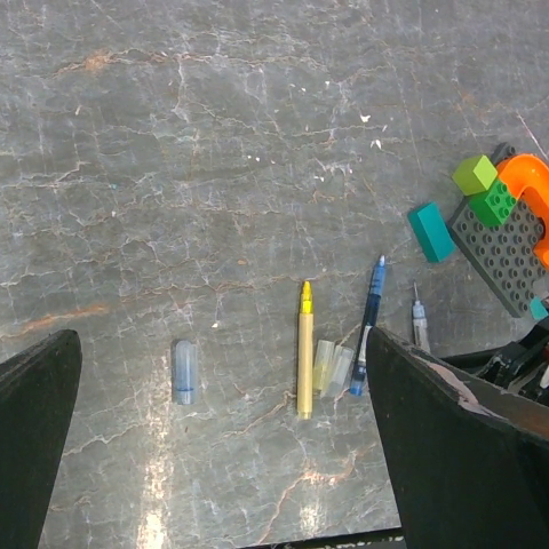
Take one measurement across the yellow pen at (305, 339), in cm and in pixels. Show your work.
True size: about 10.5 cm
Edges: (305, 281), (305, 419)
Size in the image = 419 - 281 = 138 px
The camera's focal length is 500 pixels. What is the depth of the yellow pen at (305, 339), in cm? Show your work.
Depth = focal length * true size / size in the image = 500 * 10.5 / 138 = 38.0 cm
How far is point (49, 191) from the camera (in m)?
0.317
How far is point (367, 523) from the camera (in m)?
0.405
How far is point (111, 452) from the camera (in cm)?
32.3
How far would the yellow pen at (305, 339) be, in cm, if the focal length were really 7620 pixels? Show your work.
Depth = focal length * true size / size in the image = 7620 * 10.5 / 138 = 579.8 cm
